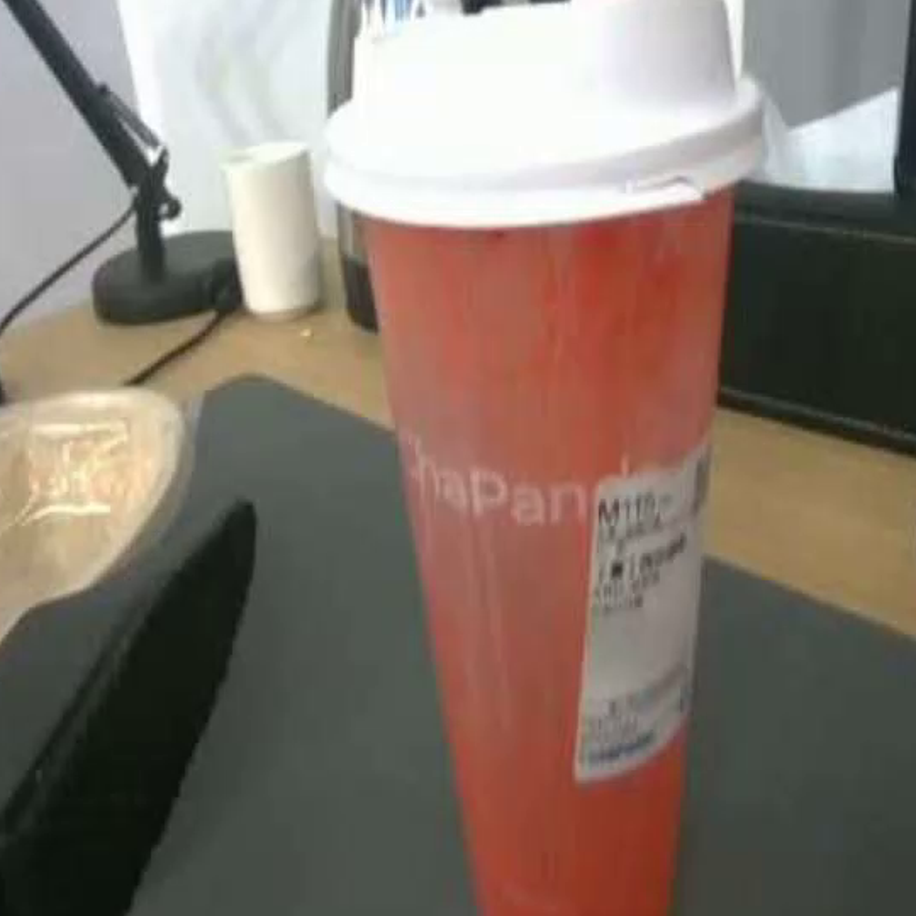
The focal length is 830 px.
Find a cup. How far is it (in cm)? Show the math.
Position in the image: (272, 178)
Endpoints: (233, 236), (317, 225)
Span in pixels = sqrt((317 - 233)^2 + (236 - 225)^2) = 85 px
Physical span ≈ 6.8 cm
Depth = focal length * physical span / span in pixels = 830 * 6.8 / 85 = 66.4 cm
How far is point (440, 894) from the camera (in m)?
0.265
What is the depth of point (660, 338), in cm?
15.1
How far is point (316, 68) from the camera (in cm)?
86.7
